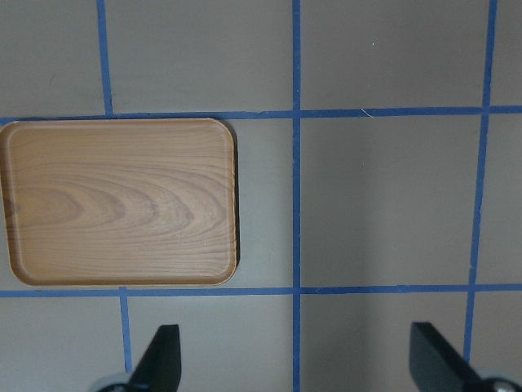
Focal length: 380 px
1. What's the approach distance from the fingertips to the tray at (115, 202)? Give it in centimeters.
35.0 cm
2. how far left or right do the fingers have to go to be in line with the tray at (115, 202)
Give it in centimeters.
21.4 cm left
